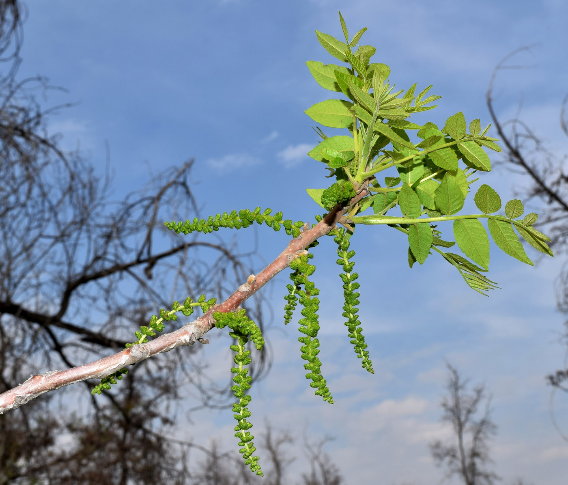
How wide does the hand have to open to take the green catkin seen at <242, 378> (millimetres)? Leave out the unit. 9
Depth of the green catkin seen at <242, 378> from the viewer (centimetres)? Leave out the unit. 36.5
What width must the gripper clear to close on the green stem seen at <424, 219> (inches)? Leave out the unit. 0.1
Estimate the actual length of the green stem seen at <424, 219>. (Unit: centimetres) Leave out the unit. 8.8
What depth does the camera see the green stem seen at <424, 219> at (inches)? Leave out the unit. 15.5
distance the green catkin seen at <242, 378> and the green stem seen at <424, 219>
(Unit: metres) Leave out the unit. 0.124
